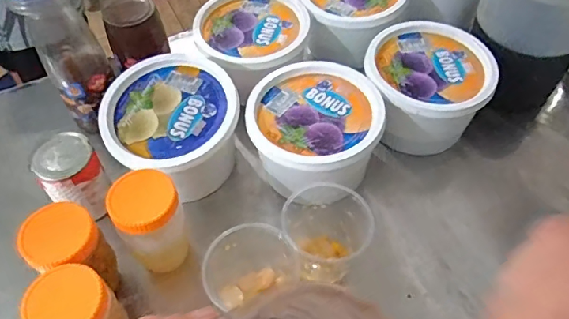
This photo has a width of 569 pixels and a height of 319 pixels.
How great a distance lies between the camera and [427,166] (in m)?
0.705

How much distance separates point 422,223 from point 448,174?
9.3 cm

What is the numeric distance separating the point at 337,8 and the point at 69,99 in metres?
0.425

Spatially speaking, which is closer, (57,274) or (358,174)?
(57,274)

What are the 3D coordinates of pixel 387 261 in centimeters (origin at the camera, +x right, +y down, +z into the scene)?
(12.5, 12.5, 58.7)

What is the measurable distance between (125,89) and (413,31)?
0.418m

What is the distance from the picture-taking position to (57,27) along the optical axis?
611 millimetres

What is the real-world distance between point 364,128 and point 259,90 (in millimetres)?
145

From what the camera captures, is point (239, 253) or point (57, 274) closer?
point (57, 274)

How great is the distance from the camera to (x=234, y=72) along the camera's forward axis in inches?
26.32

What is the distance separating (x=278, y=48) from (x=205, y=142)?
0.203 m

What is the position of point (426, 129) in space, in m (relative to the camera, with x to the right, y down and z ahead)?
(0.190, -0.041, 0.647)

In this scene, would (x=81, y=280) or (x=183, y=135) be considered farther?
(x=183, y=135)

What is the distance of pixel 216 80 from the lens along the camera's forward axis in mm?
630

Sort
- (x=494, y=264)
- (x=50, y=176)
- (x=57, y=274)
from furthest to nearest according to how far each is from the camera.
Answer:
(x=494, y=264), (x=50, y=176), (x=57, y=274)

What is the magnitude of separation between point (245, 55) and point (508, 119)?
1.355 ft

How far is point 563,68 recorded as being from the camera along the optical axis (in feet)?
2.491

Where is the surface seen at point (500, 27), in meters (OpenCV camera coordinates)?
(0.294, -0.180, 0.655)

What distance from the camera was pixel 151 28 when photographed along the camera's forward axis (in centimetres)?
67.5

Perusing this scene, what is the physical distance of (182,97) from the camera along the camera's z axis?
629 millimetres

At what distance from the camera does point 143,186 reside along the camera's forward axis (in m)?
0.507

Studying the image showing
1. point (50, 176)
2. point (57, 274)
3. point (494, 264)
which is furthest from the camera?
point (494, 264)

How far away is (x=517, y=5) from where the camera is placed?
2.002 feet
